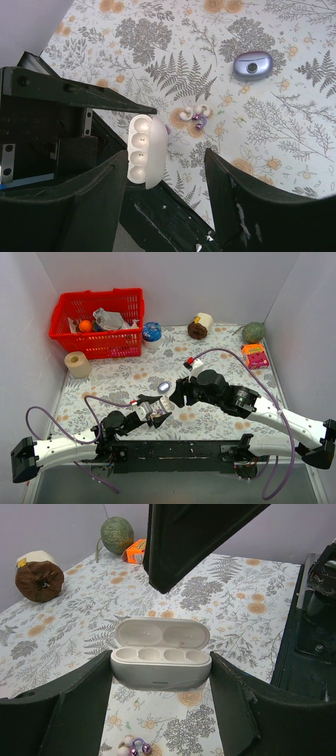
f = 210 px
Kindly provide the distance between the spot at (238, 560) and the charging case at (157, 673).
A) 60.1 centimetres
B) 34.8 centimetres
Answer:
A) 60.1 centimetres
Which is at less depth: the charging case at (157, 673) or the spot at (313, 518)?
A) the charging case at (157, 673)
B) the spot at (313, 518)
Answer:
A) the charging case at (157, 673)
which is deeper the spot at (238, 560) or the spot at (43, 734)
A) the spot at (43, 734)
B) the spot at (238, 560)
Answer:
B) the spot at (238, 560)
How far from the spot at (27, 700) is the spot at (43, 734)?
Answer:
1.1 centimetres.
Which is closer: the spot at (39, 680), the spot at (126, 681)?
A) the spot at (39, 680)
B) the spot at (126, 681)
Answer:
B) the spot at (126, 681)
What depth does the camera see the spot at (266, 589) at?
A) 91.6 centimetres
B) 28.0 centimetres
C) 50.7 centimetres
D) 165.7 centimetres
Answer:
C) 50.7 centimetres
